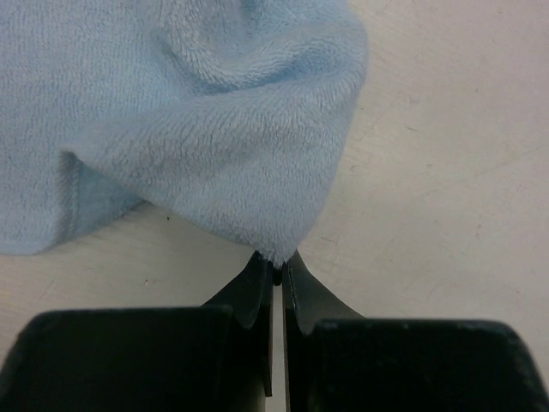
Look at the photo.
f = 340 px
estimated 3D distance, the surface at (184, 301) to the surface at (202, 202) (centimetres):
5.5
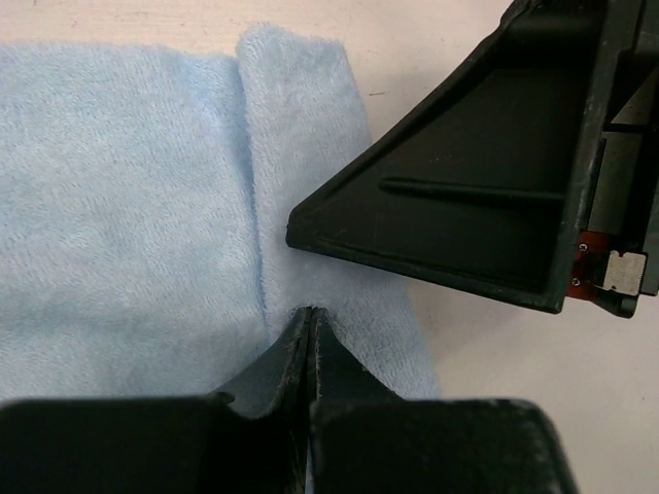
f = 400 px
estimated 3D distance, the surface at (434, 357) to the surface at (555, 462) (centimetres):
15.8
